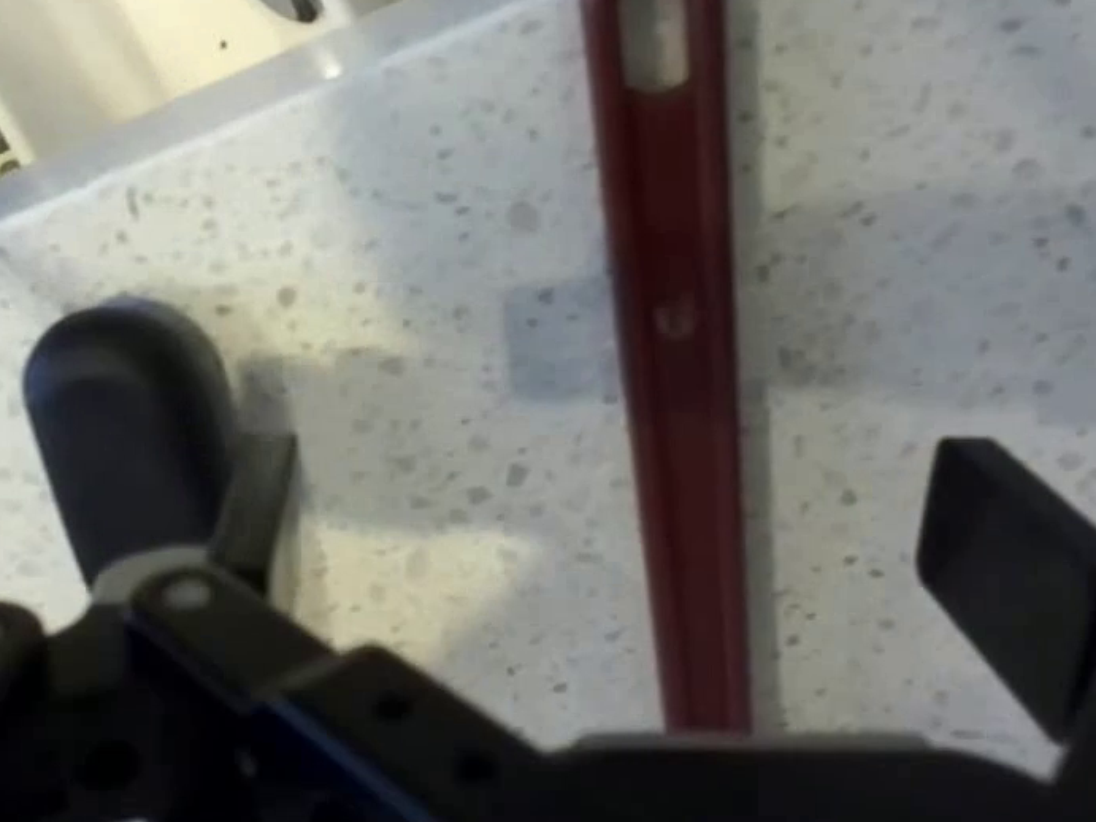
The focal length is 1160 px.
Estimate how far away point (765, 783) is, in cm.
9.2
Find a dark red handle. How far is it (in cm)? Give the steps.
Position in the image: (676, 249)
Opposite edges: (618, 334), (737, 324)
Apparent size = √((737 - 618)² + (334 - 324)²) = 119 px
Physical size ≈ 1.9 cm
Depth = focal length · physical size / apparent size = 1160 · 1.9 / 119 = 18.5 cm
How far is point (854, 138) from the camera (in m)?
0.174
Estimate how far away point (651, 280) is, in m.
0.180
